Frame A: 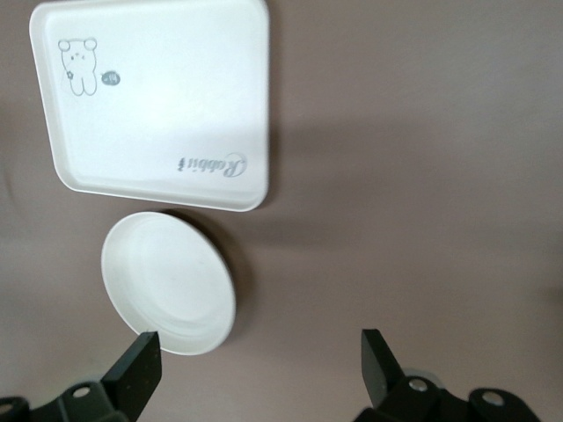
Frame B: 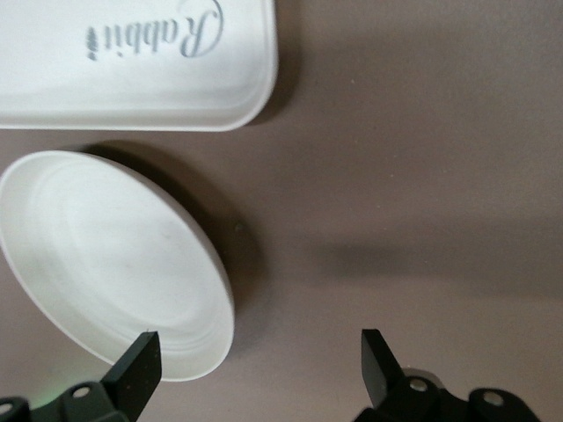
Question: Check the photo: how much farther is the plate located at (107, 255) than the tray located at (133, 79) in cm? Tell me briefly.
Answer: Around 8.2 centimeters, I think.

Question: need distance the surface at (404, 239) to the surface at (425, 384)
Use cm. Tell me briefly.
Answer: Around 9.7 centimeters.

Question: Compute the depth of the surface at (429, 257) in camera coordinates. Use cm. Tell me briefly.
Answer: Its depth is about 18.9 centimeters.

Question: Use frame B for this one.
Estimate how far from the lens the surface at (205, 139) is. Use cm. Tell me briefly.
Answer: About 19.8 centimeters.

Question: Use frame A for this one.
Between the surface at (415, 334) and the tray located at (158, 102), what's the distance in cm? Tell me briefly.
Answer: ~38.3 centimeters

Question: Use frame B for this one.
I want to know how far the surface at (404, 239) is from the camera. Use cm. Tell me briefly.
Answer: 18.9 centimeters or so.

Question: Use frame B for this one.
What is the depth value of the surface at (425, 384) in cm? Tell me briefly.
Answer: Close to 10.2 centimeters.

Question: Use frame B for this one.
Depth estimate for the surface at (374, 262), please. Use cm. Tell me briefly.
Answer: Close to 20.1 centimeters.

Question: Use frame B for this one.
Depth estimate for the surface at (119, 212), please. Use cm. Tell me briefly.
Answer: Estimated at 24.2 centimeters.

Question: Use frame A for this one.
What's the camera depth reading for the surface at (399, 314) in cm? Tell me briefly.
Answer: 36.3 centimeters or so.

